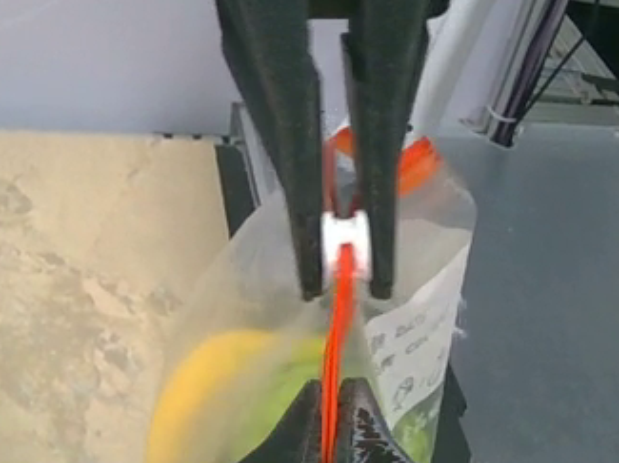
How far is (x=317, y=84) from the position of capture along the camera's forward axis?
149 mm

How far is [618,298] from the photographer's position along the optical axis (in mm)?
679

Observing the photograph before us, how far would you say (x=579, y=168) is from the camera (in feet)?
2.762

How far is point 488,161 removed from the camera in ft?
2.683

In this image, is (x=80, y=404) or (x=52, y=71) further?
(x=52, y=71)

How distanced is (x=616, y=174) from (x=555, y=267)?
219 millimetres

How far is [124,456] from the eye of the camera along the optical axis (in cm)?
48.9

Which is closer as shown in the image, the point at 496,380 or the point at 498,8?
the point at 496,380

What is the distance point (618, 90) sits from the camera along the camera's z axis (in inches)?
39.93

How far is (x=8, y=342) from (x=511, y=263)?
1.422ft

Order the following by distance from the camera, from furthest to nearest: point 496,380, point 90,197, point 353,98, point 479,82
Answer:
point 479,82 → point 90,197 → point 496,380 → point 353,98

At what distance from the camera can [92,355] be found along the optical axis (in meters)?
0.545

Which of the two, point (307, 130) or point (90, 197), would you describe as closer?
point (307, 130)

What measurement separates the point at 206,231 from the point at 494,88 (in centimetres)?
37.8

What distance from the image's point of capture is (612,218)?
0.775 meters

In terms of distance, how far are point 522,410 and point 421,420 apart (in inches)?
14.77

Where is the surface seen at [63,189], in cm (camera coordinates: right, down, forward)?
(-21.4, -3.6, 67.5)

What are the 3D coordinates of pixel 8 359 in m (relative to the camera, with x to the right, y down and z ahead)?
(-0.209, 0.089, 0.531)

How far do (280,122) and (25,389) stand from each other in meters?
0.430

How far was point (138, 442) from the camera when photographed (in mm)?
497

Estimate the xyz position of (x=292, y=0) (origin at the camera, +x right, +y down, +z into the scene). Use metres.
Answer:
(-0.003, -0.043, 0.142)

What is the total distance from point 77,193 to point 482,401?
1.289ft

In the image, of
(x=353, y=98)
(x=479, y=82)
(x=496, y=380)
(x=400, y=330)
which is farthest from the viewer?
(x=479, y=82)
